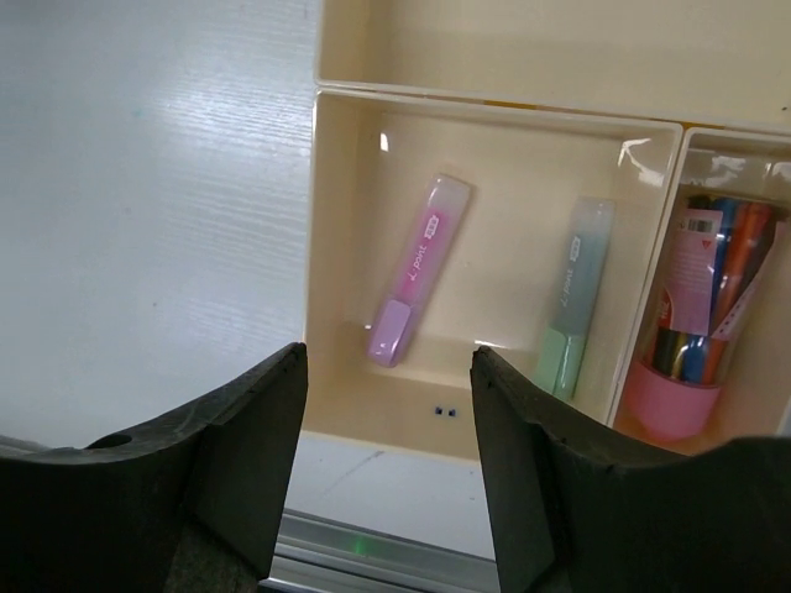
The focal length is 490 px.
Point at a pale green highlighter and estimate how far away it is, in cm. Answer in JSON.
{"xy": [571, 297], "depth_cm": 26.3}
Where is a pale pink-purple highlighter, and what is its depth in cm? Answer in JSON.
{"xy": [414, 269], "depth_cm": 28.5}
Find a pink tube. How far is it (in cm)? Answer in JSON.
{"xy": [690, 352], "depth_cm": 23.8}
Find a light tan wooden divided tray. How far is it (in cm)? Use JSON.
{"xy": [494, 105], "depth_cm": 19.4}
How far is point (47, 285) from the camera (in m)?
0.329
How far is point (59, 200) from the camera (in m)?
0.310
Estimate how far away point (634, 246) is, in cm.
21.6
